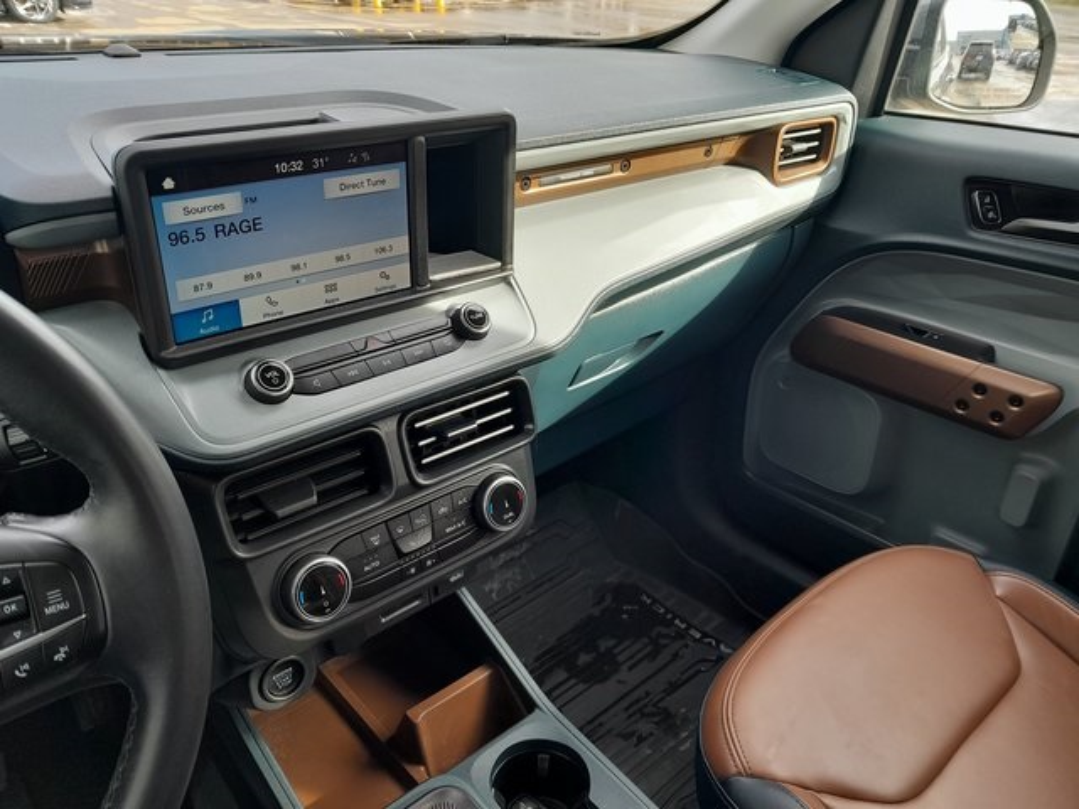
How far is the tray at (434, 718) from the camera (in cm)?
82.2
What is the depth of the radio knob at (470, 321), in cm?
63.8
